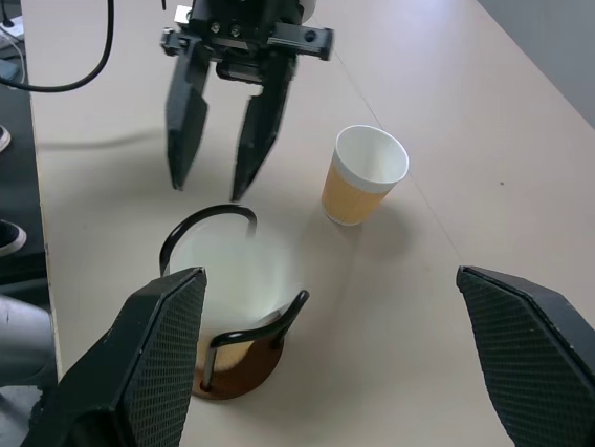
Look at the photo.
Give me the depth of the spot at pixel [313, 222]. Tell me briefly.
0.426 meters from the camera.
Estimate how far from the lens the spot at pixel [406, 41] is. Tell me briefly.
That's 0.668 meters.
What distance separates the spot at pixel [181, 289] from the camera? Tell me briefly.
Estimated at 0.085 meters.
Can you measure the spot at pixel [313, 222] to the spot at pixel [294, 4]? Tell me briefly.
They're about 0.226 meters apart.
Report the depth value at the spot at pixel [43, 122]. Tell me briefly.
Its depth is about 0.411 meters.
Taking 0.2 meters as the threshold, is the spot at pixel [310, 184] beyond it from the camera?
Yes
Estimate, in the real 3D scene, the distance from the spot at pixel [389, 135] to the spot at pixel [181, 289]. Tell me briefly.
It's about 0.349 meters.
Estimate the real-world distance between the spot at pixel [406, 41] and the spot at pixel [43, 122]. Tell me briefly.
Around 0.537 meters.
